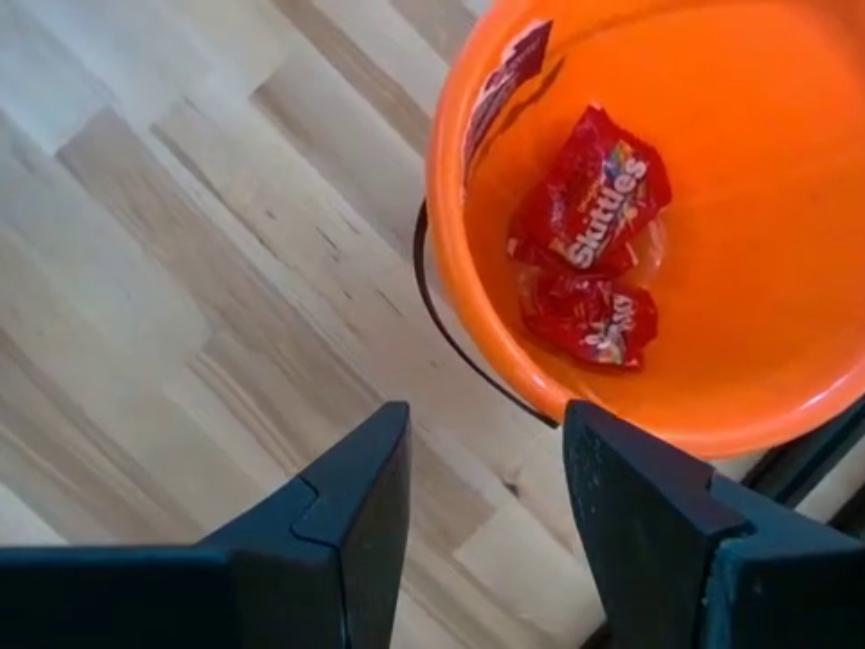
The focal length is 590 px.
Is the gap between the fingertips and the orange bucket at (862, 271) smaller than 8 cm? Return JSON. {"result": false}
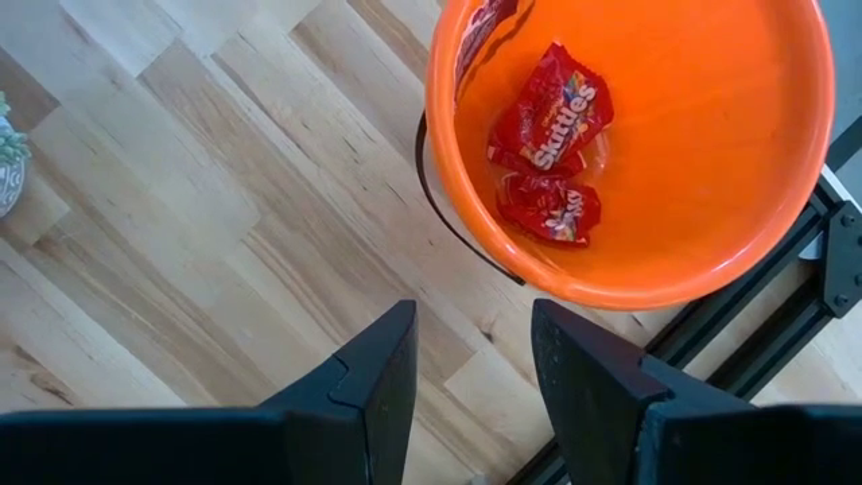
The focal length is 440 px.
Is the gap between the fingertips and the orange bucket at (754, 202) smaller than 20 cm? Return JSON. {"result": true}
